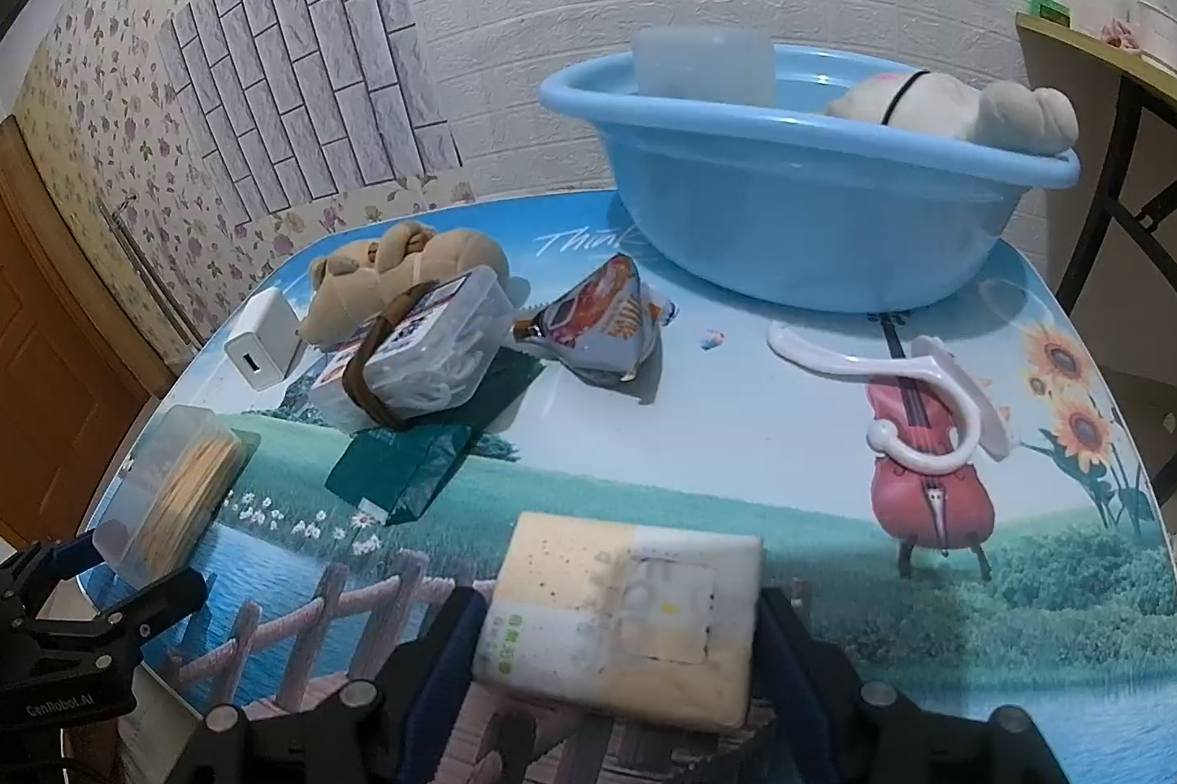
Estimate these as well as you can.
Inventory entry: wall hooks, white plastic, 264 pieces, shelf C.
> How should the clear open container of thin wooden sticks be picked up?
Grip it gently by its sides and keep the open end up so the sticks don't fall out.
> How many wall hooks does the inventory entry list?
The entry lists 264 pieces.
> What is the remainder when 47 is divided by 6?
The remainder is 5.
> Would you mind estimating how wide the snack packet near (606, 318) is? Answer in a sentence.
It's about 40 mm across.
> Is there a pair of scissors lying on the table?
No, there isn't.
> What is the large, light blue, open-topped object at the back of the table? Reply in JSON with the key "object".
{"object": "plastic basin"}
